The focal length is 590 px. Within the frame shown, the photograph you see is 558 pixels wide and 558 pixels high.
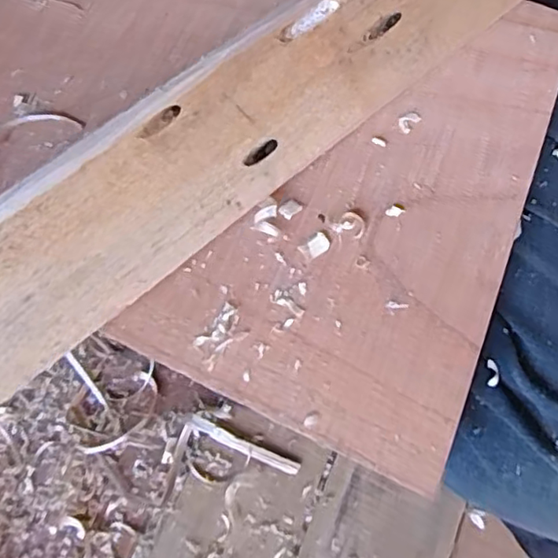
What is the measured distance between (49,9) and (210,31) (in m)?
0.08

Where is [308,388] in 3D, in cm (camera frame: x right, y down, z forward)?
(1.2, 3.6, 23.1)

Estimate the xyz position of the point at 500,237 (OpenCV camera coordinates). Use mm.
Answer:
(88, -18, 232)

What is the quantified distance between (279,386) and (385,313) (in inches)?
1.83

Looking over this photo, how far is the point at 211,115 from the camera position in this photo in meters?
0.21

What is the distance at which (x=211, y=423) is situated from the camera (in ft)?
1.49

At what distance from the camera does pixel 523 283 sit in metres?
0.25

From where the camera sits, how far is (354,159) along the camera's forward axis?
0.24m

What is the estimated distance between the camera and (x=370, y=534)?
17.50 inches

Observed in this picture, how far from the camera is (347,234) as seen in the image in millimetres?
238

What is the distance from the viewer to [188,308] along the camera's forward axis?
24.1cm

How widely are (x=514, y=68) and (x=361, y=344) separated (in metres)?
0.14

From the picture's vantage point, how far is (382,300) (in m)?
0.23

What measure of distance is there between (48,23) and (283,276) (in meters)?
0.17

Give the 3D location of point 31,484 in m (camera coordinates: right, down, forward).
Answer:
(-0.164, 0.128, 0.463)

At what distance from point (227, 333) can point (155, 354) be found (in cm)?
2.8

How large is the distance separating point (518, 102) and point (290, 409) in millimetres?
153

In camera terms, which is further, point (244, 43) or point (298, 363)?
point (298, 363)

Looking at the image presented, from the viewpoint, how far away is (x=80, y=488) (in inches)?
18.14
